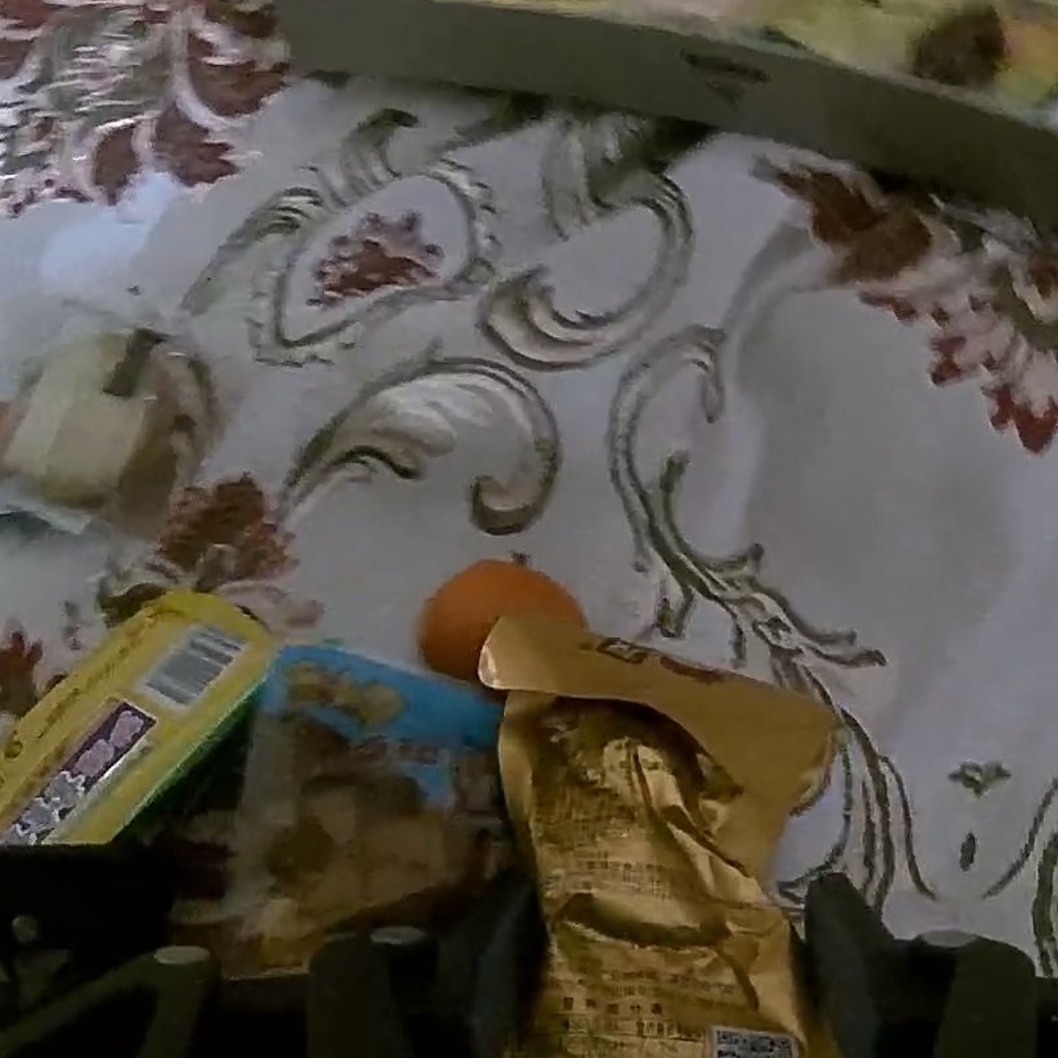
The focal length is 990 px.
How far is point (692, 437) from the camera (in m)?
0.233
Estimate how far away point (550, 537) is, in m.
0.231
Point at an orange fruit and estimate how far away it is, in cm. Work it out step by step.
Location: (452, 647)
Edges: (419, 649), (554, 582)
Span in the image = sqrt((554 - 419)^2 + (649 - 582)^2) = 151 px
Actual span: about 3.4 cm
Depth = focal length * actual span / span in the image = 990 * 3.4 / 151 = 22.3 cm
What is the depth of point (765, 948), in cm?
13.4
